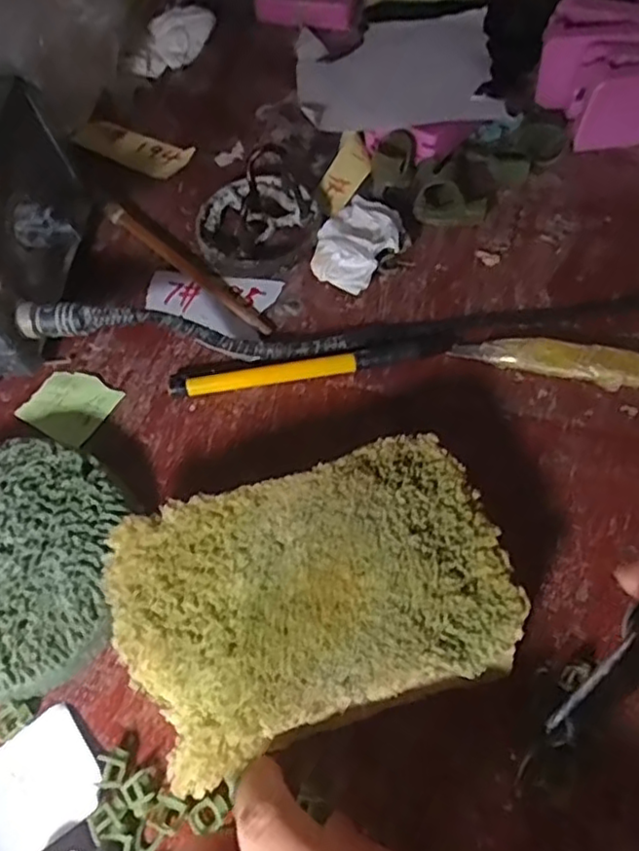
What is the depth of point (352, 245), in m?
0.333
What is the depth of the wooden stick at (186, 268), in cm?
34.9
